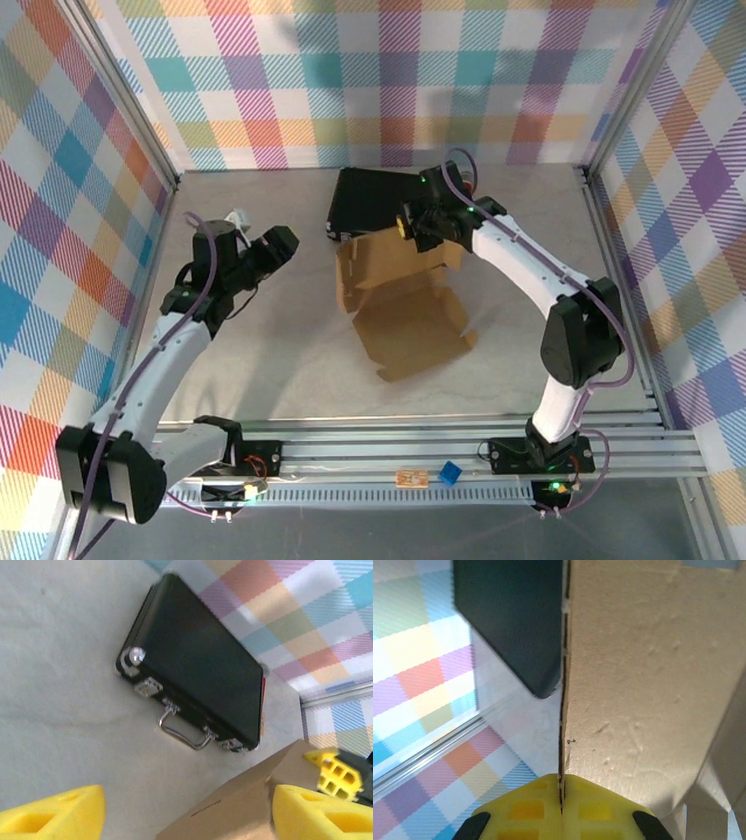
Estimate depth: the metal handle at x=181, y=728. I need it in cm. Number only. 42.3
Range to the box at x=223, y=824, in cm? Number only. 19.9
What's the range from the camera to the point at x=278, y=753, in cm? Number only. 31.2
Quick check: how far is the box at x=223, y=824 from the metal handle at x=181, y=728, in cm? Number only. 23.3
